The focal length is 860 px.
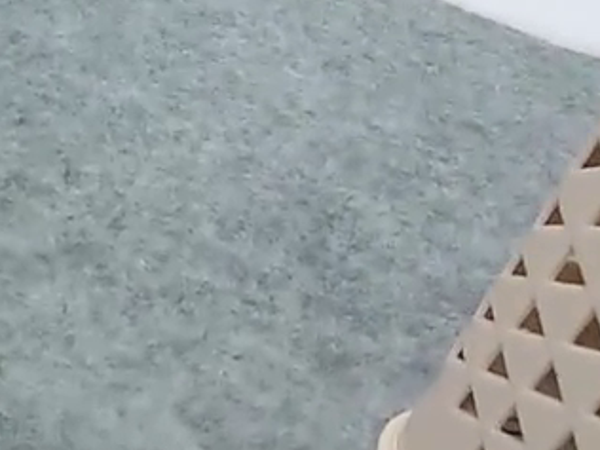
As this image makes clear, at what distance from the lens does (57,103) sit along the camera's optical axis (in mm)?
265

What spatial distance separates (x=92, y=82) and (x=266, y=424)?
0.128 meters

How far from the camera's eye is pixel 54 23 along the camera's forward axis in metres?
0.288

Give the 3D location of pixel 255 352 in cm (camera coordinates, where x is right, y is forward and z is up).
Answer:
(-1.2, 22.5, -3.4)

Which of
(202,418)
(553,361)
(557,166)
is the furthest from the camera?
(557,166)

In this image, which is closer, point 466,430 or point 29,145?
point 466,430

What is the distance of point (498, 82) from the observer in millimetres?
324

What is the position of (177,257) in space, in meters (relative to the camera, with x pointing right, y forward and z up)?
(-0.034, 0.239, -0.009)

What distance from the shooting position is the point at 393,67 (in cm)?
31.7

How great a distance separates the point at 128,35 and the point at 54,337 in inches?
4.83

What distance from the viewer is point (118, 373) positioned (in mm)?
211

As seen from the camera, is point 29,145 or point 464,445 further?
point 29,145

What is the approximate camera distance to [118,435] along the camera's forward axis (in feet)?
0.658

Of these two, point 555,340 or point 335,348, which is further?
point 335,348

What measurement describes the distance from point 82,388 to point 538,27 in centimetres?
24.1

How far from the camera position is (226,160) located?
0.268 m

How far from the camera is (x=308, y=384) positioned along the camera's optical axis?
0.223 metres

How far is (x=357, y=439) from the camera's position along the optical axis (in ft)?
0.707

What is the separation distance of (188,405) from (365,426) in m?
0.046

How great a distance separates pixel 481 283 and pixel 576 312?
4.65 inches

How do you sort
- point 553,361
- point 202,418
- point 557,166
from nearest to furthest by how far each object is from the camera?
point 553,361 → point 202,418 → point 557,166

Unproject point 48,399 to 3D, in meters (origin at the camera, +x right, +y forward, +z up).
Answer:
(-0.061, 0.202, -0.042)

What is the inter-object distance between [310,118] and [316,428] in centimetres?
11.4
